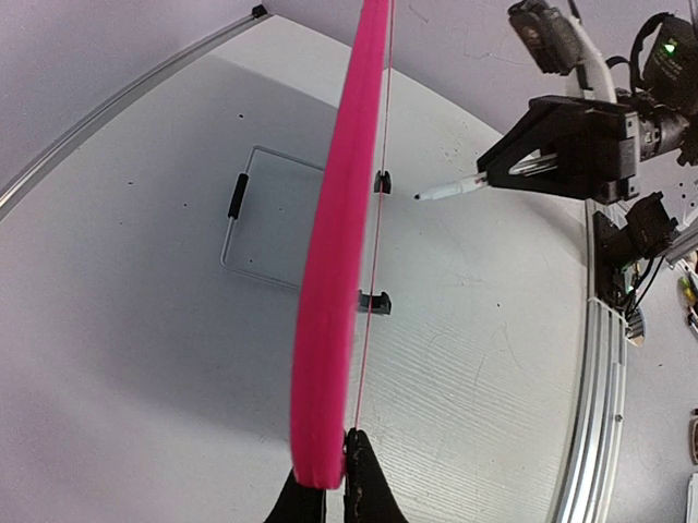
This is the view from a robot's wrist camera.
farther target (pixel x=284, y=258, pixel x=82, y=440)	Pixel x=284, y=258
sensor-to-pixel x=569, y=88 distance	21.8 centimeters
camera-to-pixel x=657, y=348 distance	47.2 centimeters
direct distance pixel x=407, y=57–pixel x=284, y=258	47.8 centimeters
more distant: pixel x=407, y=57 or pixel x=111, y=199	Pixel x=407, y=57
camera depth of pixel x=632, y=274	51.5 centimeters
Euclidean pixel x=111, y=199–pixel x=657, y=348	84.1 centimeters
